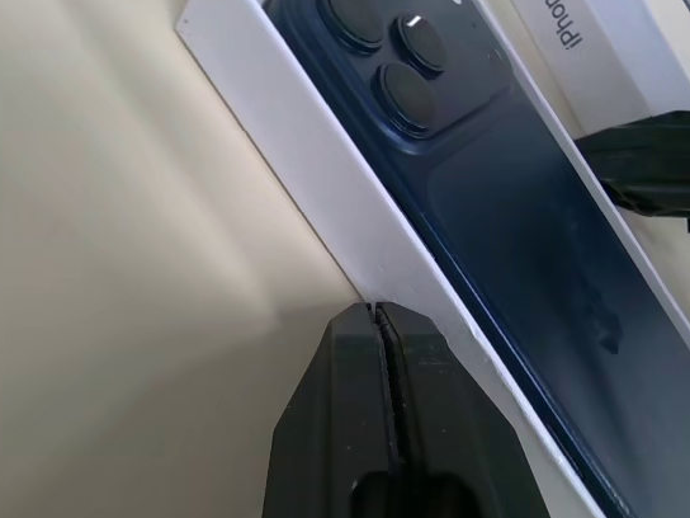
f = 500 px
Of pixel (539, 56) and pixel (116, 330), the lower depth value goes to pixel (116, 330).
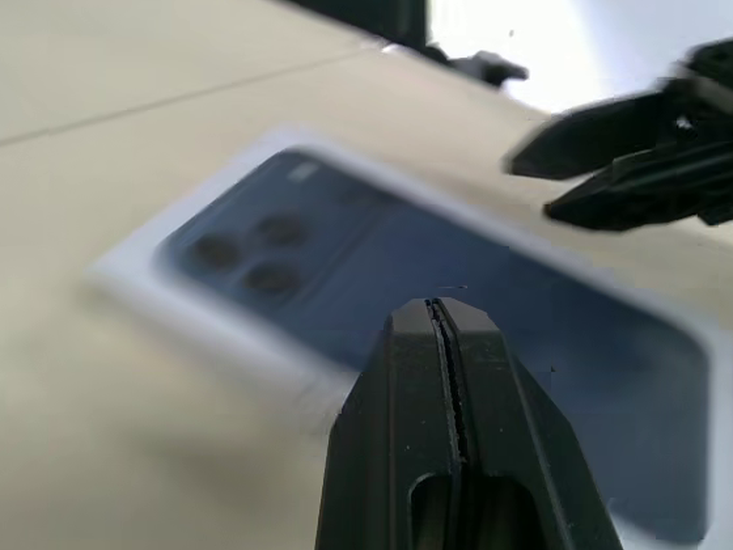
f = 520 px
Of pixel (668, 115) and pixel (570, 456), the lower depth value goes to pixel (570, 456).
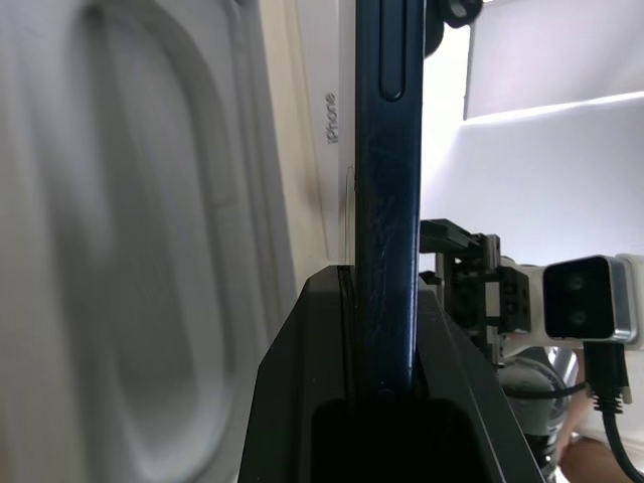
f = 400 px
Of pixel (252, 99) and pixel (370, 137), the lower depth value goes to pixel (370, 137).
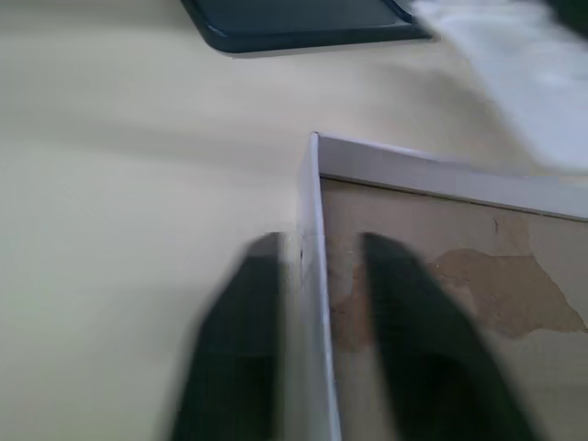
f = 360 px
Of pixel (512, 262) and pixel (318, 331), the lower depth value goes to pixel (318, 331).
